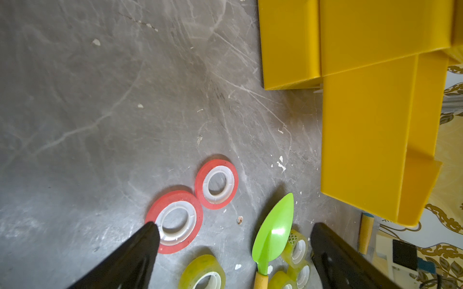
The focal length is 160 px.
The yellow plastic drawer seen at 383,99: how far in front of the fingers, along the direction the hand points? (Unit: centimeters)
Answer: Roughly 5.4 centimeters ahead of the tips.
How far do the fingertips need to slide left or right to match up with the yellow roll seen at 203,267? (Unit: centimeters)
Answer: About 3.1 centimeters left, I think.
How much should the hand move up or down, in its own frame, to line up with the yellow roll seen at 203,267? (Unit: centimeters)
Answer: It's 10.1 centimeters down in the gripper's frame.
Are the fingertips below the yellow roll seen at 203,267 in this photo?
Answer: No.
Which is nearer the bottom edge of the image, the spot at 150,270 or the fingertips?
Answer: The spot at 150,270 is nearer the bottom of the image than the fingertips.
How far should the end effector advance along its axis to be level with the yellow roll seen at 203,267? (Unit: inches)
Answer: 1.3 inches from the fingertips.
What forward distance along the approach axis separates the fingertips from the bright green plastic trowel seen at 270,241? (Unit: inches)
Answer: 3.5 inches.
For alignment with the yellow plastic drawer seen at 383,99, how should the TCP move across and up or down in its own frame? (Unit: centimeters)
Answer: Shift 10.9 centimeters right and 6.0 centimeters up.
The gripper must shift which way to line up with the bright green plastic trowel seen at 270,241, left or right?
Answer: Should be right.
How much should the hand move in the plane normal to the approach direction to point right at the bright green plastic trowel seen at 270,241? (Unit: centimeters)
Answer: You'd move 5.8 centimeters right and 14.9 centimeters down.
